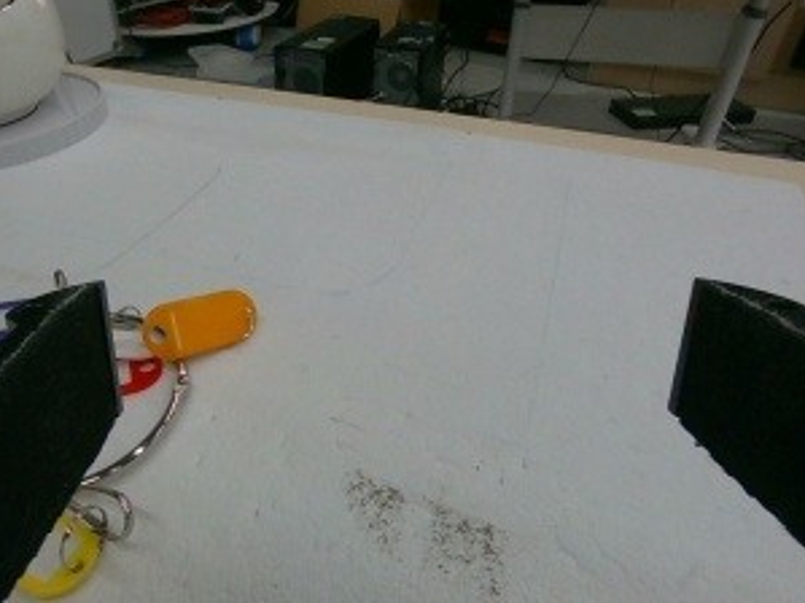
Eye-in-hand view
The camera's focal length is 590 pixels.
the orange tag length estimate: 0.043 metres.
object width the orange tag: 0.020 metres.
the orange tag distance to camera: 0.225 metres.
